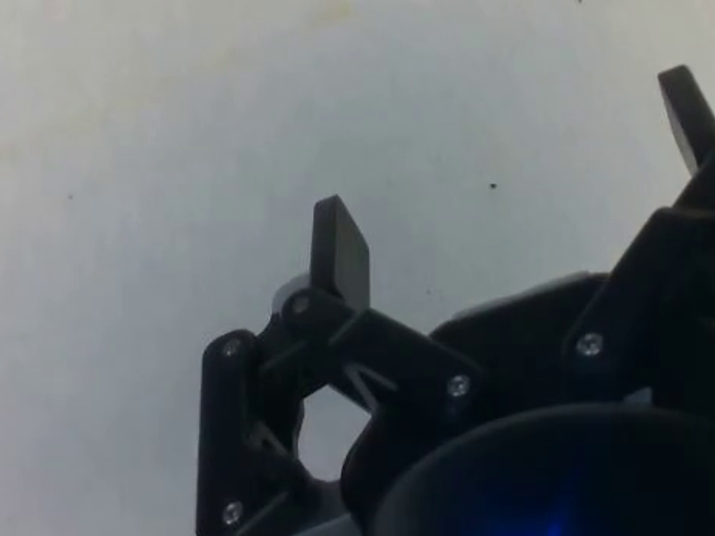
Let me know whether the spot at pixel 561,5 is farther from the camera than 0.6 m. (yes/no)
no

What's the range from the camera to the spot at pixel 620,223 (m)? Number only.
0.432

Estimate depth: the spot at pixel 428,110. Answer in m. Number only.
0.403

